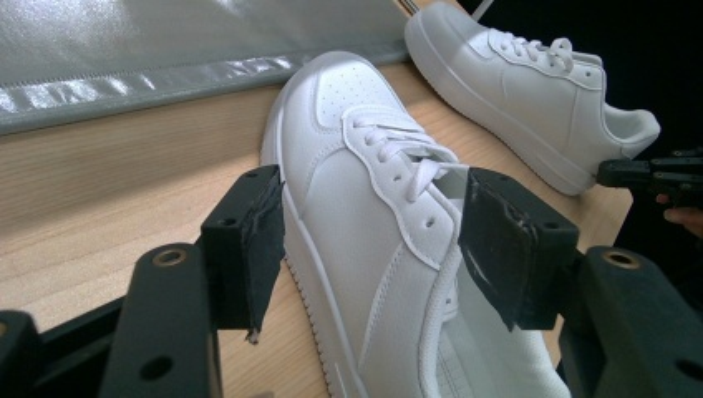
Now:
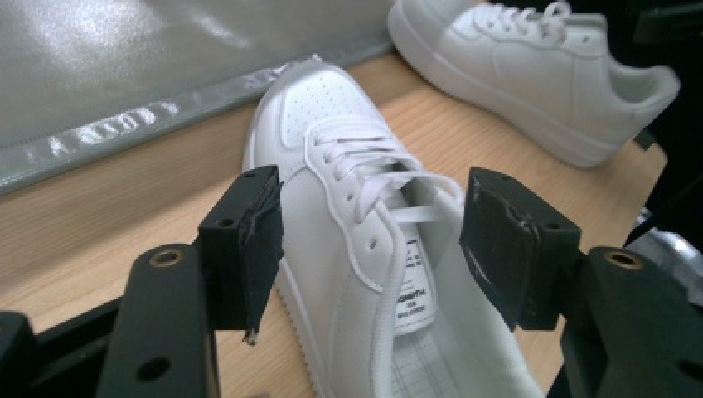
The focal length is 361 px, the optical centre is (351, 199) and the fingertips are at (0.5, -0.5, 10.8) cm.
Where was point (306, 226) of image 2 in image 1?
[344, 204]
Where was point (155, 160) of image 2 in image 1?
[170, 125]
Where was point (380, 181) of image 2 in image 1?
[432, 165]
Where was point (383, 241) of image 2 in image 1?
[442, 219]
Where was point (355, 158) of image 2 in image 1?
[397, 144]
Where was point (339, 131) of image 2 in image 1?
[376, 118]
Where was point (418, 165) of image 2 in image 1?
[455, 158]
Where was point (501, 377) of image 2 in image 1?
[524, 373]
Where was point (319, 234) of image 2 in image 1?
[359, 213]
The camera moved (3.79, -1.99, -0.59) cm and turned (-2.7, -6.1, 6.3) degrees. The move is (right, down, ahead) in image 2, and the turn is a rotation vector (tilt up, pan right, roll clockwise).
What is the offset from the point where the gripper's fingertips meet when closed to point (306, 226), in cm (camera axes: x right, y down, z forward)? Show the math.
In image 1: (344, 204)
Lens distortion: small
With the camera's turn undone = (344, 204) rotated by (2.7, 6.1, -6.3) degrees = (382, 186)
Disparity in x = 382 − 306 = 76 px
Pixels from centre = 382 − 351 = 31 px
Depth = (focal length × move right − pixels from centre × move ahead) / disparity = (361 × 3.79 − 31 × (-0.59)) / 76 = (1368.19 − (-18.29)) / 76 = 1386.48 / 76 = 18.2 cm
Right of the camera = (x − centre x) × depth / focal length = (306 − 351) × 18.2 / 361 = -2.3 cm
Down from the camera = (y − centre y) × depth / focal length = (226 − 199) × 18.2 / 361 = 1.4 cm
From the fingertips = (right, down, depth) − fingertips = (-2.3, 1.4, 18.2) − (0.5, -0.5, 10.8) = (-2.8, 1.9, 7.4) cm
Between the fingers? no
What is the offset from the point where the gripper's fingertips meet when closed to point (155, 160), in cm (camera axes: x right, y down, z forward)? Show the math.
In image 1: (170, 125)
Lens distortion: small
With the camera's turn undone = (170, 125) rotated by (2.7, 6.1, -6.3) degrees = (207, 129)
Disparity in x = 207 − 155 = 52 px
Pixels from centre = 207 − 351 = -144 px
Depth = (focal length × move right − pixels from centre × move ahead) / disparity = (361 × 3.79 − (-144) × (-0.59)) / 52 = (1368.19 − 84.96) / 52 = 1283.23 / 52 = 24.7 cm
Right of the camera ≈ -13.6 cm
Down from the camera ≈ -2.7 cm
From the fingertips = (right, down, depth) − fingertips = (-13.6, -2.7, 24.7) − (0.5, -0.5, 10.8) = (-14.1, -2.2, 13.9) cm
Between the fingers? no
